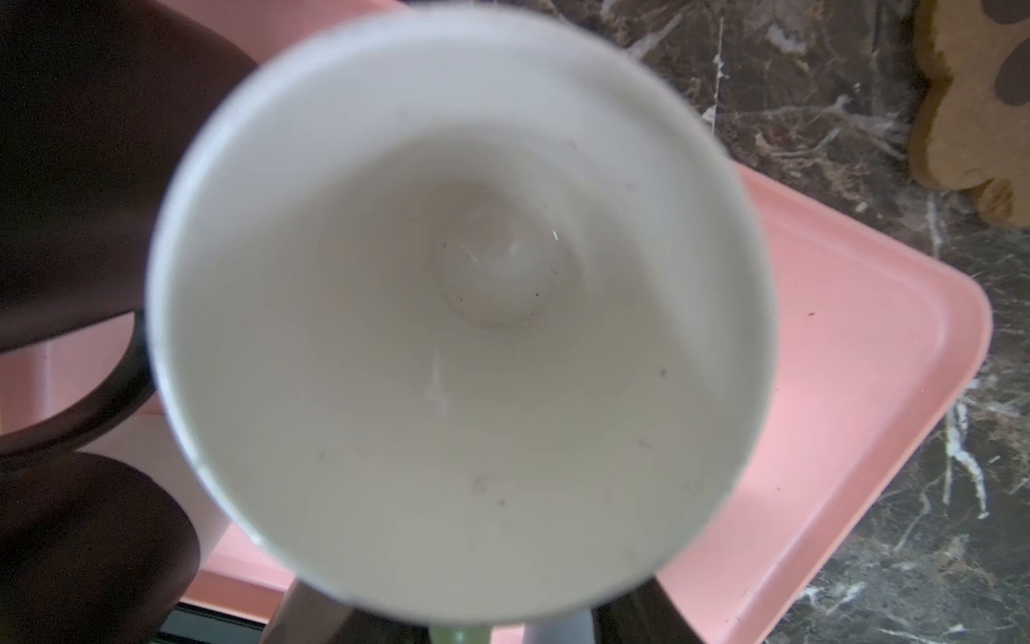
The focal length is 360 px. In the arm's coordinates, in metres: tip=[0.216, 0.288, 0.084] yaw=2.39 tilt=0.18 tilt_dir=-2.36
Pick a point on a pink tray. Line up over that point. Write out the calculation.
Pink tray: at (885, 318)
Spot straight below the gripper: (514, 393)
Gap right in the image ≈ 0.159 m
Gap up in the image ≈ 0.034 m
Image right, in the arm's axes = (cos(yaw), sin(yaw)) = (cos(2.39), sin(2.39)) = (-0.731, 0.683)
Image up, in the arm's axes = (-sin(yaw), cos(yaw)) = (-0.683, -0.731)
Move = gap right × image right + gap up × image up = 0.159 × (-0.731, 0.683) + 0.034 × (-0.683, -0.731) = (-0.139, 0.084) m
New position = tip + move = (0.216, 0.288) + (-0.139, 0.084) = (0.077, 0.372) m
Length of the move = √((-0.139)² + 0.084²) = 0.162 m
Lined up already (within 0.02 m)? 0.162 ≥ 0.02, so no
